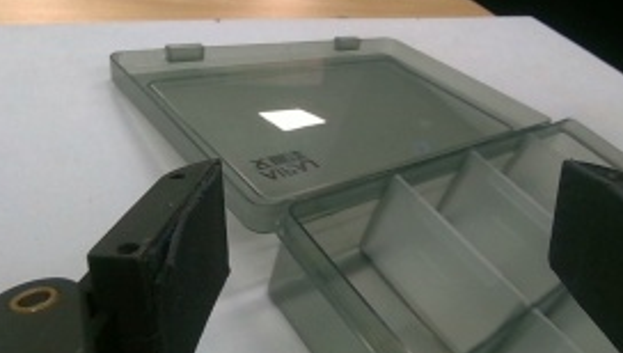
Input: which of the spot at (129,106) and the dividers at (427,244) does the camera see from farther away
(1) the spot at (129,106)
(2) the dividers at (427,244)
Output: (1) the spot at (129,106)
Input: Checking: how far is the spot at (207,129) from my camera right now?
(1) 6.1 inches
(2) 9.4 inches
Output: (2) 9.4 inches
Input: depth of the spot at (278,150)
(1) 9.5 inches
(2) 20.3 inches
Output: (1) 9.5 inches
Input: Tell me which of the spot at (246,202) and the spot at (516,335) sits nearer to the lens.
(1) the spot at (516,335)
(2) the spot at (246,202)
Output: (1) the spot at (516,335)
Input: From the camera, how far is the spot at (363,63)?
(1) 3.2 inches
(2) 13.4 inches
(3) 6.6 inches
(4) 1.6 inches
Output: (2) 13.4 inches
Input: Determine whether the spot at (19,179) is positioned at a distance of less than 20 inches from the camera.
(1) No
(2) Yes
Output: (2) Yes
